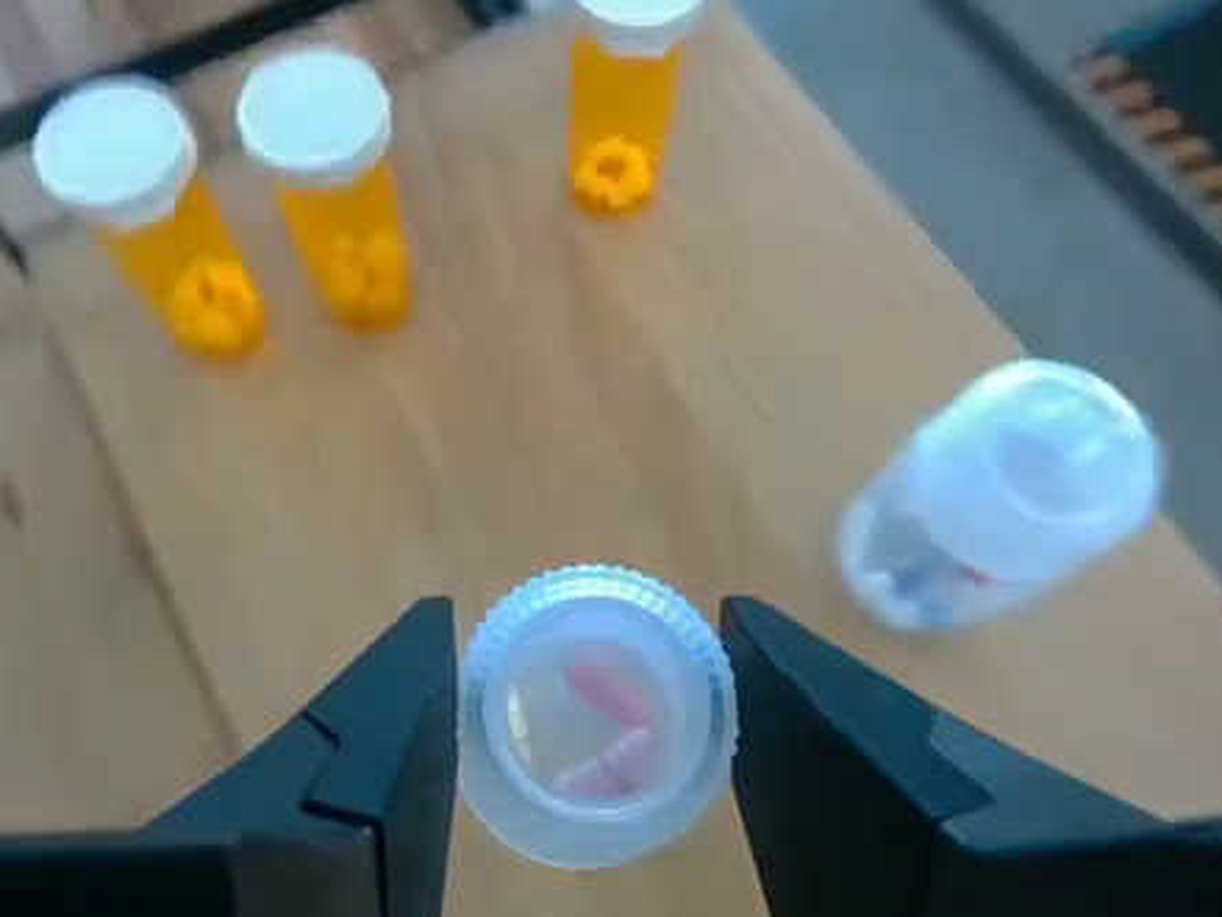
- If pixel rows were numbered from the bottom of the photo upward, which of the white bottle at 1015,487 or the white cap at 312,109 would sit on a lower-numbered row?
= the white bottle
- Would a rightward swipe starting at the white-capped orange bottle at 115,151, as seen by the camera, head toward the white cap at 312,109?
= yes
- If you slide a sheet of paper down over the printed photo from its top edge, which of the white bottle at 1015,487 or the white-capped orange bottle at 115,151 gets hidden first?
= the white-capped orange bottle
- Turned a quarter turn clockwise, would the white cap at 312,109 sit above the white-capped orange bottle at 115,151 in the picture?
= no
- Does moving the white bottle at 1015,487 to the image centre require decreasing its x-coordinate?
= yes
